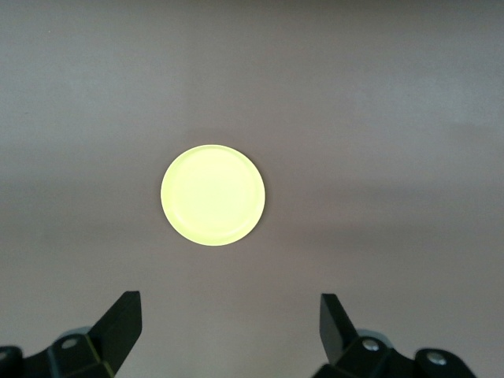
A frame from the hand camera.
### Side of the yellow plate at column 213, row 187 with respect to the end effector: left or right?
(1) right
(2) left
(2) left

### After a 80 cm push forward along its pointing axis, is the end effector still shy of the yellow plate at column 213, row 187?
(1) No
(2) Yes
(1) No

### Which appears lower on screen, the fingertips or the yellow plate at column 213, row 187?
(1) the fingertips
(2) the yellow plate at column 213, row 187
(1) the fingertips

